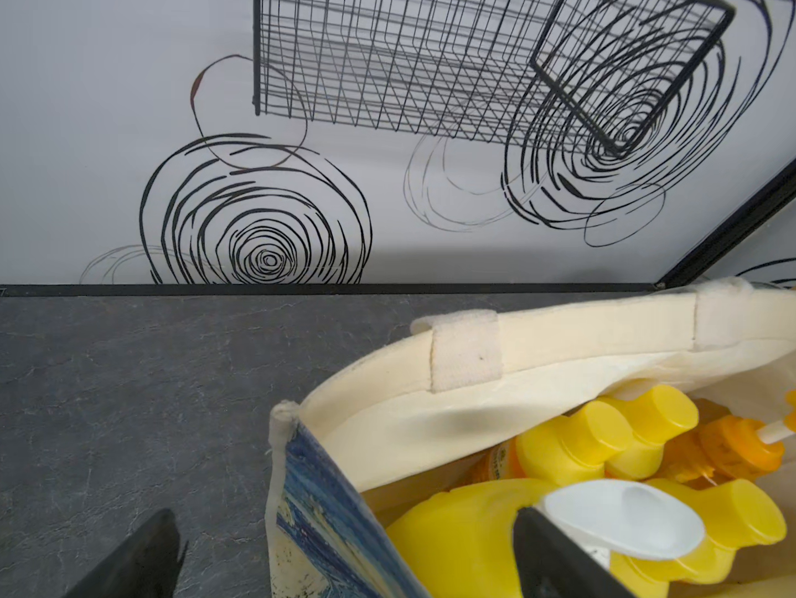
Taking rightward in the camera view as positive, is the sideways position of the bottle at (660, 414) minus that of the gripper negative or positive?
positive
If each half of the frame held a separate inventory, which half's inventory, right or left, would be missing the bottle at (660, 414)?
left
